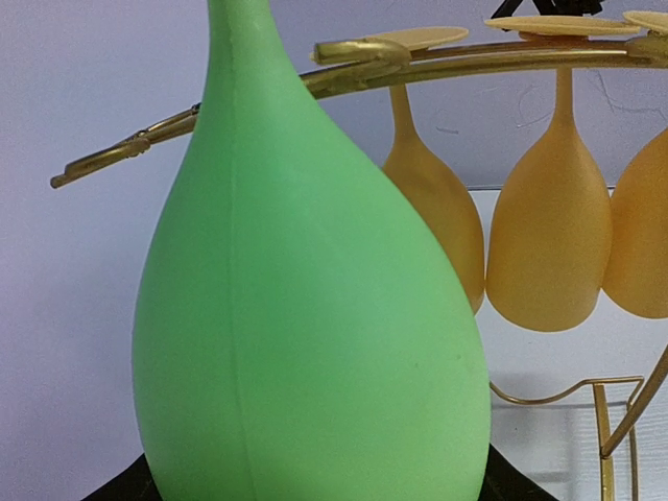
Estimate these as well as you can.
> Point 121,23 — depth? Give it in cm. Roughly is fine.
Maybe 33 cm.
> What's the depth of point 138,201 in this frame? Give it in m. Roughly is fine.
0.39 m.
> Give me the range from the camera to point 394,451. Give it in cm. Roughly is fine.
About 5 cm from the camera.
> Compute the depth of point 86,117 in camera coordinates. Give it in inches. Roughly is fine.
It's 12 in away.
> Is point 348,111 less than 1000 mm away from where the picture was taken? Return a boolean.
true
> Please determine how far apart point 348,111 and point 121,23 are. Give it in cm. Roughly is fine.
Roughly 48 cm in a straight line.
